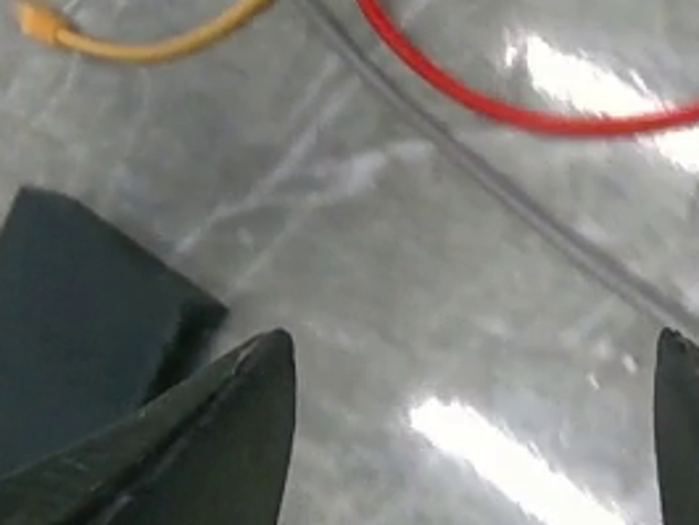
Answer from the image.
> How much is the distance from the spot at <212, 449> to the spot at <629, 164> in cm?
23.7
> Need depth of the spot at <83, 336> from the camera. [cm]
40.7
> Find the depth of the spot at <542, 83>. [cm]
34.2
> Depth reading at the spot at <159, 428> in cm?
11.1
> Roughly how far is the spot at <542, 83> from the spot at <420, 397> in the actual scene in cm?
11.3
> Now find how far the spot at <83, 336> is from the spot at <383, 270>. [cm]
12.0
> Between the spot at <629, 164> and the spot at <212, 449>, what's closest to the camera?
spot at <212, 449>
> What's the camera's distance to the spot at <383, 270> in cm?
36.7
